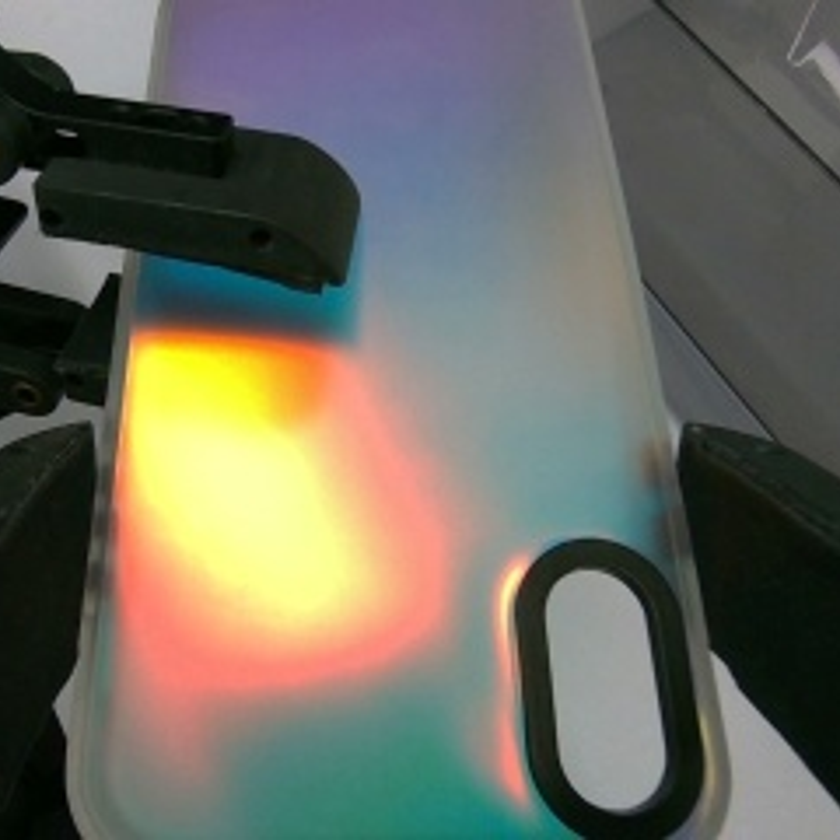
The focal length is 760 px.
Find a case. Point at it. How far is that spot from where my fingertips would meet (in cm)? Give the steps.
Where the fingertips would meet: at (377, 463), depth ≈ 11.2 cm
Case: at (365, 351), depth ≈ 9.5 cm
Forward = object depth - fingertip depth = 9.5 - 11.2 = -1.7 cm
Right of the fingertips ≈ -0.3 cm
Down from the fingertips ≈ -1.5 cm
Straight-line distance = sqrt(forward^2 + right^2 + down^2) = sqrt((-1.7)^2 + (-0.3)^2 + (-1.5)^2) = 2.3 cm
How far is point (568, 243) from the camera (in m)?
0.100
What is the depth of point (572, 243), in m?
0.100
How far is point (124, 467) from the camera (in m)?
0.089
